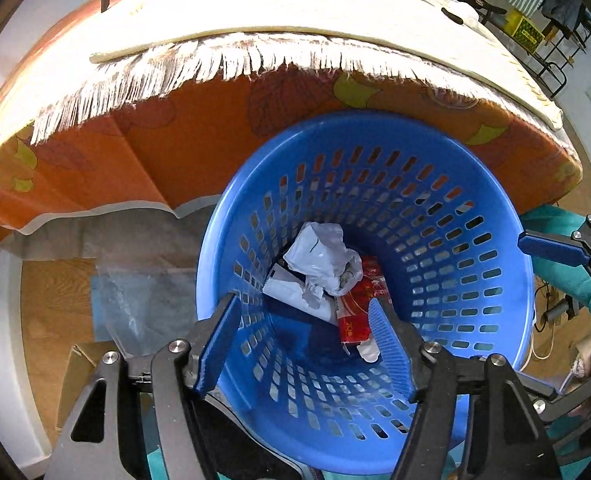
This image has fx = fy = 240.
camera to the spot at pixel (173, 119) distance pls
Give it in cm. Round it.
Approximately 12 centimeters.
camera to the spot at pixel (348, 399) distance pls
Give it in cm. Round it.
Approximately 21 centimeters.
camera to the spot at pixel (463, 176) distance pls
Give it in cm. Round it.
Approximately 18 centimeters.
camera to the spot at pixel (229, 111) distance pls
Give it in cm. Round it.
Approximately 13 centimeters.
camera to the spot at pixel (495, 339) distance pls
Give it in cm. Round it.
Approximately 16 centimeters.
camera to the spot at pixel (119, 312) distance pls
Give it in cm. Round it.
Approximately 32 centimeters.
